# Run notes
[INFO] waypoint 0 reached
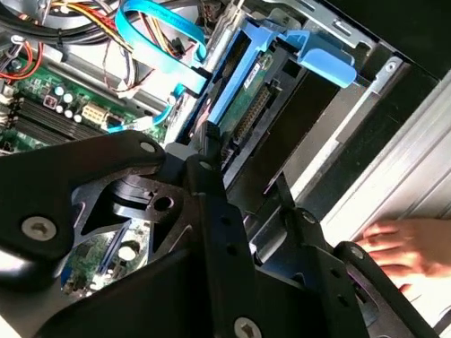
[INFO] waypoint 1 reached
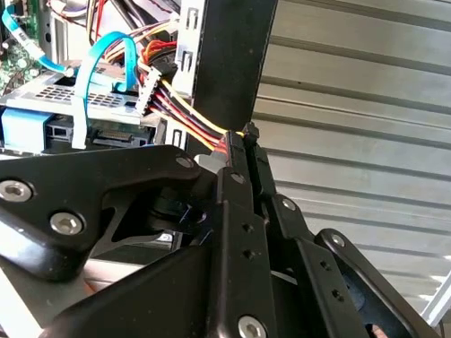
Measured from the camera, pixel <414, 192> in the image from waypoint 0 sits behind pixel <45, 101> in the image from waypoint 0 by 0.100 m.
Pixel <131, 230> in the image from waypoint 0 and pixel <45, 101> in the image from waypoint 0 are 0.168 m apart.
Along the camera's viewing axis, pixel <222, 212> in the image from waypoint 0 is 0.094 m out.
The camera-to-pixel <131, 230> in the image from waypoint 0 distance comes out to 0.407 m.
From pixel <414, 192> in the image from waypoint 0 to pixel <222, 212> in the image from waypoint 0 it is 0.399 m.
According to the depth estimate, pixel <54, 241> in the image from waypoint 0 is 0.065 m from the camera.
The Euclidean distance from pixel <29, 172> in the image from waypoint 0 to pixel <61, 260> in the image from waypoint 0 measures 0.025 m.
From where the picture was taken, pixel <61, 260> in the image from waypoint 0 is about 0.064 m away.
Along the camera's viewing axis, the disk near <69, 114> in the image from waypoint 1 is 0.231 m out.
